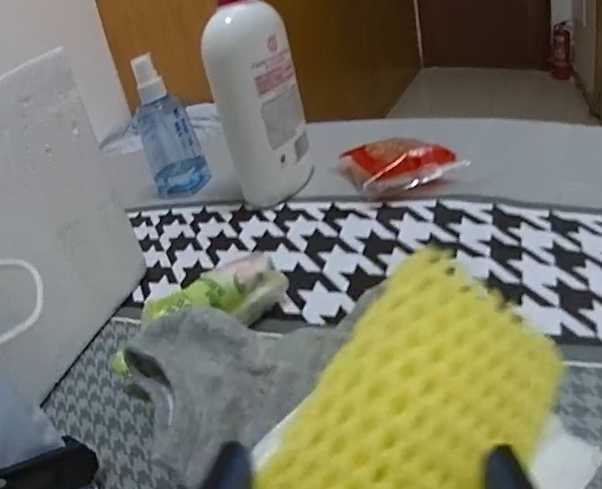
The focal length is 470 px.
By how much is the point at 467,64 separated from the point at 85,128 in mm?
3737

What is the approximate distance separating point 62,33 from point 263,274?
153.2 cm

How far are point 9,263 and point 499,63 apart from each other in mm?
3810

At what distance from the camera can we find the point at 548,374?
0.418 ft

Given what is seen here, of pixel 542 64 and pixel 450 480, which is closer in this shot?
pixel 450 480

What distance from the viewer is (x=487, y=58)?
330.6cm

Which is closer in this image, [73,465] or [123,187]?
[73,465]

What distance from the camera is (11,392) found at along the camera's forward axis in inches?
5.71

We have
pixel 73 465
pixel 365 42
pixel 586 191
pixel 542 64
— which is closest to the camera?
pixel 73 465

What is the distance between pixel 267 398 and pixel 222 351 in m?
0.03

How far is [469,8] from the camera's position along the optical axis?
10.291ft

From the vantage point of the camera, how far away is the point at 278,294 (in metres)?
0.23

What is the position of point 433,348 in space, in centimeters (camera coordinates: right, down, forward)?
(3.6, 2.8, 12.2)

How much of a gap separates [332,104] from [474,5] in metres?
2.10

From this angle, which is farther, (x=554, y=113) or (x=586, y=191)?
(x=554, y=113)

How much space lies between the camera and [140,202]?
42.0 centimetres

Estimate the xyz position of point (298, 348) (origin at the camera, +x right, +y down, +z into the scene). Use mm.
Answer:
(-1, 41, 180)

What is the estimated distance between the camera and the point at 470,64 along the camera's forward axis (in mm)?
3397

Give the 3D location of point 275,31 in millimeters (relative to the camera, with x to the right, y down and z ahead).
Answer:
(-22, -147, 297)

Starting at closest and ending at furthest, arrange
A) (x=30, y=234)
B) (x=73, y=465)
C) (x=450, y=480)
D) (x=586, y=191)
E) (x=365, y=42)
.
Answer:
(x=450, y=480) → (x=73, y=465) → (x=30, y=234) → (x=586, y=191) → (x=365, y=42)

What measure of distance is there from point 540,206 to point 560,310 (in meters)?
0.10

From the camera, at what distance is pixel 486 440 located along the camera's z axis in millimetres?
113

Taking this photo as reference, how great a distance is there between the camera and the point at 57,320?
23.7cm
